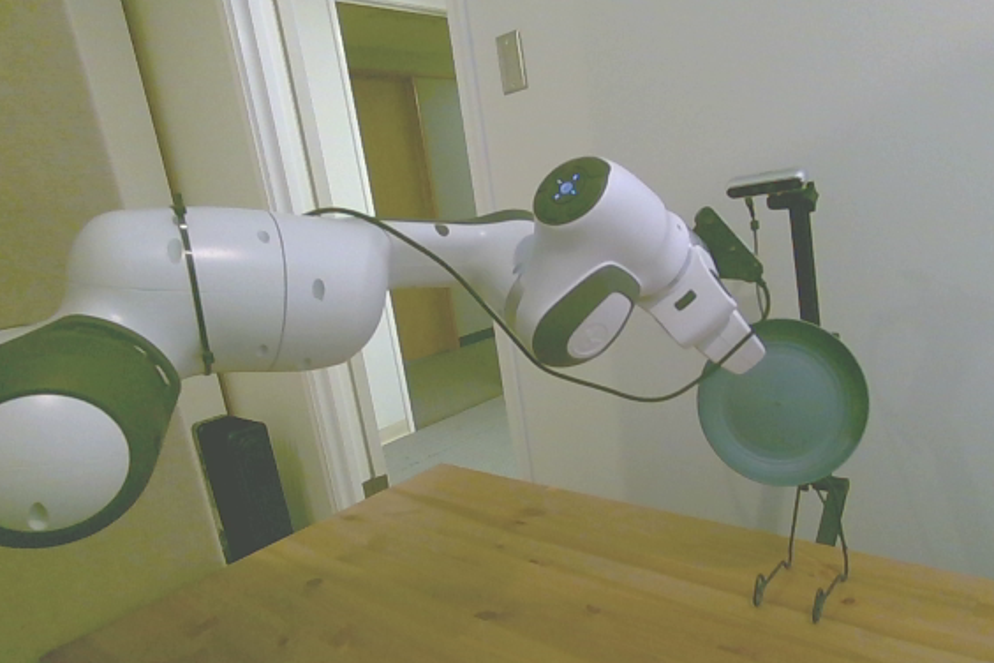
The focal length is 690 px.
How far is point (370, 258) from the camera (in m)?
0.477
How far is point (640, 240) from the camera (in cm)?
57.0
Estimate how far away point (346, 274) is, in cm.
45.5
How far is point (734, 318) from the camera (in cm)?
62.8
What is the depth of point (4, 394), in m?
0.317
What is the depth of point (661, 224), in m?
0.583
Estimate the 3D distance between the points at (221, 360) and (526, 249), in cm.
28.5
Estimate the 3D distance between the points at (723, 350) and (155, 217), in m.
0.467
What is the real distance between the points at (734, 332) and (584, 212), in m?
0.193
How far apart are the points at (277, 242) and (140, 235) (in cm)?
7.5
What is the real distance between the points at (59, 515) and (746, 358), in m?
0.546
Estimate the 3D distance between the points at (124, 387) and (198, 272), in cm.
8.5
